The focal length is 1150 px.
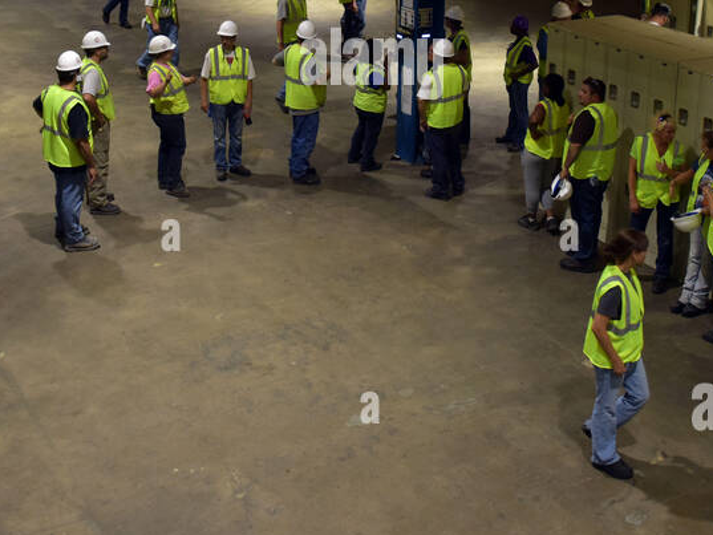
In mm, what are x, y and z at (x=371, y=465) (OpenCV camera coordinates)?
(100, 1308, 7907)

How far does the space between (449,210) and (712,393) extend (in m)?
4.31

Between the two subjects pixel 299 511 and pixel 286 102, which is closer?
pixel 299 511

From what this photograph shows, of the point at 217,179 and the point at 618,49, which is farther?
the point at 217,179

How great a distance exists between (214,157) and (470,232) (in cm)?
360

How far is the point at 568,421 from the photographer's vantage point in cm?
845

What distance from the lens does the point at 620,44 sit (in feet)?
35.5

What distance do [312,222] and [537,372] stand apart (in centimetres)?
375

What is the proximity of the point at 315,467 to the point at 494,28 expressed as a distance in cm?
1441

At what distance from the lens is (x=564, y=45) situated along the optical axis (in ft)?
37.4

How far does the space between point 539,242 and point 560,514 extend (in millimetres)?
4626

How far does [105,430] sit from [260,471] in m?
1.26

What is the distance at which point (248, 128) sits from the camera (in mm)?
15203

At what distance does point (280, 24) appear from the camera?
46.1ft

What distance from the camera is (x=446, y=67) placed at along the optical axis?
1200cm

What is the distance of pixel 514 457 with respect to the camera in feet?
26.3

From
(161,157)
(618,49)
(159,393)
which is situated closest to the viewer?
(159,393)

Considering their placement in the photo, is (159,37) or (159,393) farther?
(159,37)

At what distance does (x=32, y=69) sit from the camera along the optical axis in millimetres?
17744

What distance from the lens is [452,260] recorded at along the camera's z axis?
36.6 ft

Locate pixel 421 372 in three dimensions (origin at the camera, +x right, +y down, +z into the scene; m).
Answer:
(0.51, 0.80, 9.10)

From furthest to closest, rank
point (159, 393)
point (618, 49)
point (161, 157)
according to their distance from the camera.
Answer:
1. point (161, 157)
2. point (618, 49)
3. point (159, 393)

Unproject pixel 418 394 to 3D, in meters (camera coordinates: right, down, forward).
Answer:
(0.47, 0.94, 8.78)
